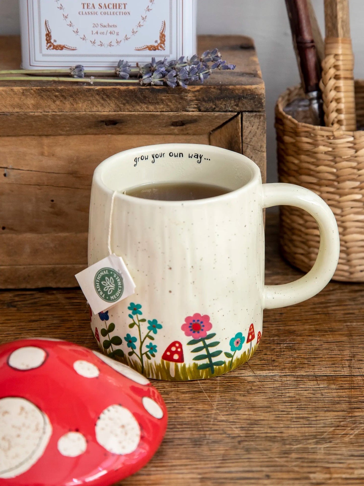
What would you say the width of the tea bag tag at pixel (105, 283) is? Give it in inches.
The tea bag tag at pixel (105, 283): about 1.0 in.

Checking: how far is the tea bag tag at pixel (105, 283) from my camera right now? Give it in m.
Its depth is about 0.423 m.

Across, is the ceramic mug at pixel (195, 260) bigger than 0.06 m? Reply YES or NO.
YES

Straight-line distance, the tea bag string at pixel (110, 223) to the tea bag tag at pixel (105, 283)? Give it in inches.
It's about 1.2 in.

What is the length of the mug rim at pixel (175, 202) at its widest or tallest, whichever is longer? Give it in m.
Estimated 0.085 m.

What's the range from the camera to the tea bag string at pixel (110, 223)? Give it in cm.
Estimated at 41.6 cm.

